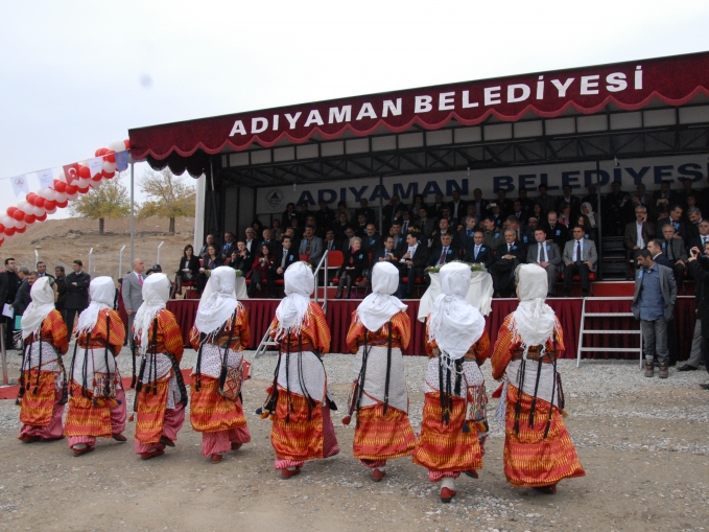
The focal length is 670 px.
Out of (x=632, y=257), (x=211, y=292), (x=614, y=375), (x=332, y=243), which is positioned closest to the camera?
(x=211, y=292)

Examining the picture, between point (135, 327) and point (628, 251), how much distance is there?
898 cm

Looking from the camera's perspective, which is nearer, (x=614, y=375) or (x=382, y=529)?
(x=382, y=529)

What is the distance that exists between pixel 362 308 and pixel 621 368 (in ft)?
18.5

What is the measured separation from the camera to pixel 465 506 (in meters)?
4.35

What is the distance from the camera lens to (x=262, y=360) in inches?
441

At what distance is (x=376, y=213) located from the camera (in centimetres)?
1572

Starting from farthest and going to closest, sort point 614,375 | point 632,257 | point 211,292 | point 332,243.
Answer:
point 332,243 → point 632,257 → point 614,375 → point 211,292

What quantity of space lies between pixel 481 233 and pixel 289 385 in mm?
7240

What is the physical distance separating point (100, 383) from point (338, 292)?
23.2 ft

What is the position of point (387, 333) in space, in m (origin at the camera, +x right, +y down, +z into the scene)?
(0.25, 0.50, 4.99)

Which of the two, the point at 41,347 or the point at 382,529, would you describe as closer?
the point at 382,529

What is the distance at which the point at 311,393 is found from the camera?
516cm

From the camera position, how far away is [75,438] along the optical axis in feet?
19.5

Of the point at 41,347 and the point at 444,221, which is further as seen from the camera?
the point at 444,221

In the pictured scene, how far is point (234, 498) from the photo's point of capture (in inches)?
184

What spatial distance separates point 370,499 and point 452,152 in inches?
428

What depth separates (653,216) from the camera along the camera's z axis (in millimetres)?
12537

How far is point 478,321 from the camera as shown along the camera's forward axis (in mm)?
4596

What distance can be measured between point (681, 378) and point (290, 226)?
9.36 m

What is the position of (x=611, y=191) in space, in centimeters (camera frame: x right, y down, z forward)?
(516, -149, 1330)

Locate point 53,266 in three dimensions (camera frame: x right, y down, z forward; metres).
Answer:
(-13.97, 0.00, 31.61)

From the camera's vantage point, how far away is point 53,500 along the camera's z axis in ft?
15.8
